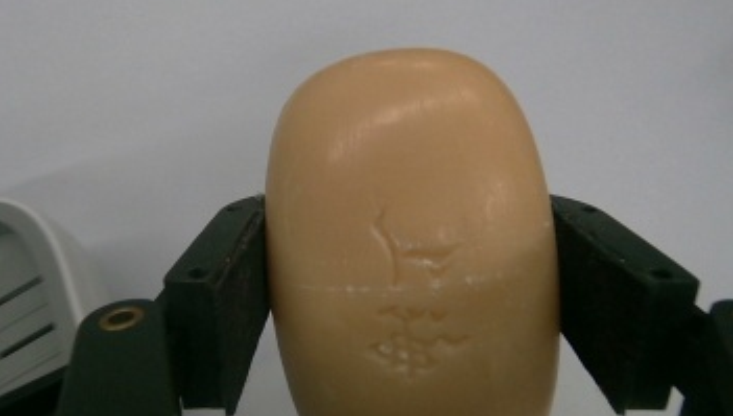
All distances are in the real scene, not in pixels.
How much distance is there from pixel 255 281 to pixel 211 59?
0.18m

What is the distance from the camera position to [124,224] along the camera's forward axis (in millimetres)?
188

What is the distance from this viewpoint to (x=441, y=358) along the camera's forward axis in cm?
7.5

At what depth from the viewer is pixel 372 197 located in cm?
7.7

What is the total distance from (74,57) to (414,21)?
178mm

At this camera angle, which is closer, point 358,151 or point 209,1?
point 358,151

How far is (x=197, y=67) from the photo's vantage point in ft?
0.73

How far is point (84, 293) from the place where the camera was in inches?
5.04

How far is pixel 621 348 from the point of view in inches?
2.87

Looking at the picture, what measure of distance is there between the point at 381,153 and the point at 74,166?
17.8 centimetres

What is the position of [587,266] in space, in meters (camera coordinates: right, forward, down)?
(0.039, 0.080, 0.010)

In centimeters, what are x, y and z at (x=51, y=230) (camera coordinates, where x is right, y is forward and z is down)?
(-9.3, 13.0, 0.7)

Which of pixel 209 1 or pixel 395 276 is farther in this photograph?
pixel 209 1

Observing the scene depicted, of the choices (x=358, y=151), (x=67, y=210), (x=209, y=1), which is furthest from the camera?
(x=209, y=1)

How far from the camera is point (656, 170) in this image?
0.23 m

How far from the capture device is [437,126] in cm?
8.0

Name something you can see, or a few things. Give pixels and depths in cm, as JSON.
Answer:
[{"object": "soap bar", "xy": [412, 253], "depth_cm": 7.5}]

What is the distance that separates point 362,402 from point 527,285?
3.5 centimetres
